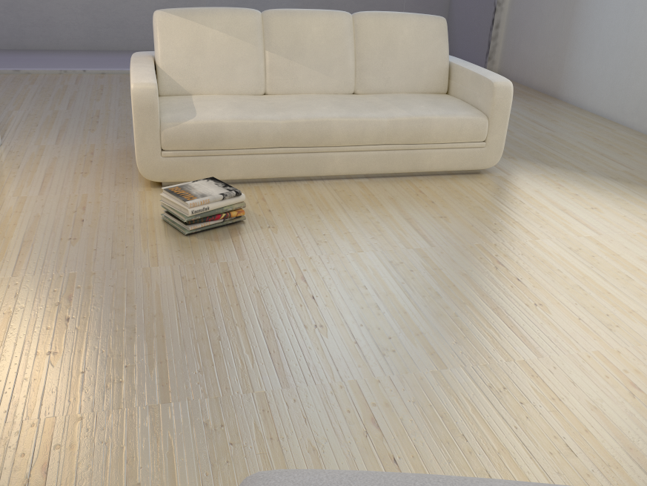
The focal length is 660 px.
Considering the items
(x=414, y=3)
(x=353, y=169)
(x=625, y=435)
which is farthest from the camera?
(x=414, y=3)

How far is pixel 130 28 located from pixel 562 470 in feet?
21.9

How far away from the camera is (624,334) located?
7.98 feet

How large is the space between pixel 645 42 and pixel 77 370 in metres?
4.86

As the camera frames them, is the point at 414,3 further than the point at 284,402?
Yes

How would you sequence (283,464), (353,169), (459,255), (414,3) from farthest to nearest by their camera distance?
(414,3), (353,169), (459,255), (283,464)

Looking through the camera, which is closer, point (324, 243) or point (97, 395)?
point (97, 395)

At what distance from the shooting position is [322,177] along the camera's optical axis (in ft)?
12.5

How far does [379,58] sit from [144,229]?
1.96 m

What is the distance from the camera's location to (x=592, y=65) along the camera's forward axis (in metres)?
5.71

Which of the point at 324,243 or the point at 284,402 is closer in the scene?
the point at 284,402

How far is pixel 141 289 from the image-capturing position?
2544 millimetres

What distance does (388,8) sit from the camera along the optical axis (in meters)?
6.65

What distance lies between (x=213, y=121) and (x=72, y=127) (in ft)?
5.10

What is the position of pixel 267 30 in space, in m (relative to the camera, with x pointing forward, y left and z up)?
(3.99, 0.34, 1.28)

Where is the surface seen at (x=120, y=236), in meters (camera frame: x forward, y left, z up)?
(2.97, 0.92, 0.03)

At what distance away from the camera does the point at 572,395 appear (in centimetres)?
208

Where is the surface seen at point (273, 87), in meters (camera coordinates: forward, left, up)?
(4.04, 0.31, 0.95)

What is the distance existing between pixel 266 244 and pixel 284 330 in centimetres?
72

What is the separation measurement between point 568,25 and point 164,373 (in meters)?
5.33

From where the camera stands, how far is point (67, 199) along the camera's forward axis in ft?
10.9

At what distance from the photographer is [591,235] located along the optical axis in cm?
326

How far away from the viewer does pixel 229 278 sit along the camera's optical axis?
266 centimetres
